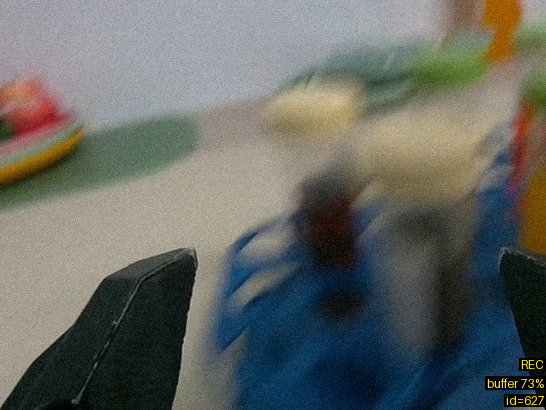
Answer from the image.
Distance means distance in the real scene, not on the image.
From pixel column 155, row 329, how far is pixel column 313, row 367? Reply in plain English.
They're about 7.7 cm apart.

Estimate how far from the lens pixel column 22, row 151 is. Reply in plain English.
The depth is 49.5 cm.

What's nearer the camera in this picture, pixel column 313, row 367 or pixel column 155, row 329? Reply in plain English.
Going with pixel column 155, row 329.

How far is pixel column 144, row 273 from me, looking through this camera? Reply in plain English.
Roughly 7.8 cm.

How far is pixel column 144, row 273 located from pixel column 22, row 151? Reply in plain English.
Looks like 48.5 cm.

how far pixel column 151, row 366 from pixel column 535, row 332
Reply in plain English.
Just about 7.1 cm.

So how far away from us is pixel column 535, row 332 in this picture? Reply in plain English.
8.3 cm.

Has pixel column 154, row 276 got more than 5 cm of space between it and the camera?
yes

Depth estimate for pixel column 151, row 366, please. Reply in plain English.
Pixel column 151, row 366 sits about 7.6 cm away.

